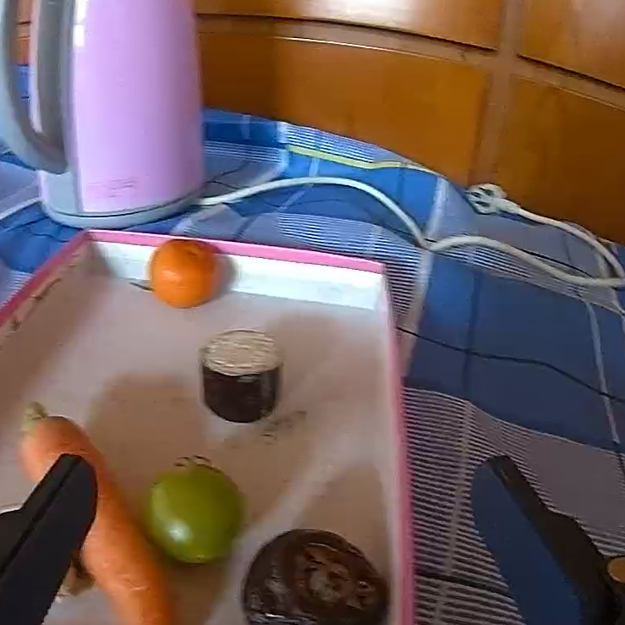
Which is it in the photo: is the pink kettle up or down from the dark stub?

up

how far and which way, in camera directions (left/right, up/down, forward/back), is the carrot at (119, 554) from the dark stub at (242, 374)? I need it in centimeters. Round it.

left 3, then down 5, then back 7

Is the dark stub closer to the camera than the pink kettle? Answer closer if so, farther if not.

closer

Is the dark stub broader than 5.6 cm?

No.

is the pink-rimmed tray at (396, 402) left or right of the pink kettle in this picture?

right

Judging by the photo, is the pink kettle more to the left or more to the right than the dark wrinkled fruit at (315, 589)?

left

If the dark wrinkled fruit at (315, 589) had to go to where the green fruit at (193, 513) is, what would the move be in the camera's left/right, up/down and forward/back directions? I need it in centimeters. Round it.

left 4, then up 2, then forward 2

